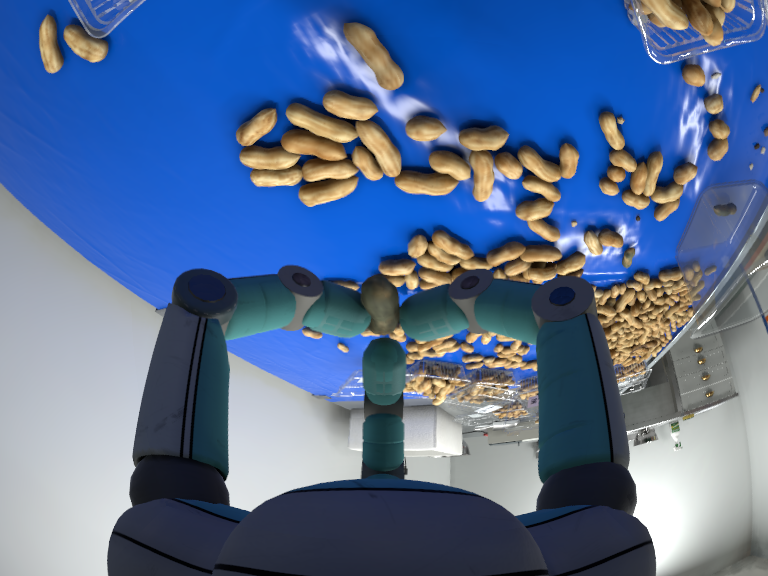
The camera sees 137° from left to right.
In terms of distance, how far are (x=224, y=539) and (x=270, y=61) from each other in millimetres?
246

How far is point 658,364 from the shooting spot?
207.8 centimetres

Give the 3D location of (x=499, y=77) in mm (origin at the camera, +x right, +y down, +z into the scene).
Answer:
(79, -144, 178)

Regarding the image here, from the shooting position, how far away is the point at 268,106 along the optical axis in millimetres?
205

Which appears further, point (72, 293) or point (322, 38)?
point (72, 293)

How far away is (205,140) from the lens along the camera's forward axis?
0.227 metres

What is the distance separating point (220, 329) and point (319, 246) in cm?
27.0

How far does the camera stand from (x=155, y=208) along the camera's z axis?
0.293 meters

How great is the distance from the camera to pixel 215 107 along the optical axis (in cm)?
20.1

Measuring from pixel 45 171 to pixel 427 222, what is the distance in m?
0.480

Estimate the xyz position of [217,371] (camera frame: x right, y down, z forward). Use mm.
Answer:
(-43, 21, 73)

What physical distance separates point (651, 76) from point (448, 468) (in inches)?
121.85

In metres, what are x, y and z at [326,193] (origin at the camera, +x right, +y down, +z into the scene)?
(-0.048, -0.079, 0.259)

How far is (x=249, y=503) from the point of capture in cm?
65.7

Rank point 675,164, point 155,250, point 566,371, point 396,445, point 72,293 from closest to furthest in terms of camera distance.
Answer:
point 566,371 → point 396,445 → point 675,164 → point 155,250 → point 72,293

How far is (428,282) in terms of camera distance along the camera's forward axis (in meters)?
0.377

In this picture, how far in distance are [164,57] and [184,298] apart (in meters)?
0.217

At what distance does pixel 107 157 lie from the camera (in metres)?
0.226

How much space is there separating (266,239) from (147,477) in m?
0.320

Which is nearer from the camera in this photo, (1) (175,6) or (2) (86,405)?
(1) (175,6)

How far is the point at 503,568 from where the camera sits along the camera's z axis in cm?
2.0

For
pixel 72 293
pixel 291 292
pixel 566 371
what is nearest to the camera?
pixel 566 371

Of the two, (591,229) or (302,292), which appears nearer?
(302,292)
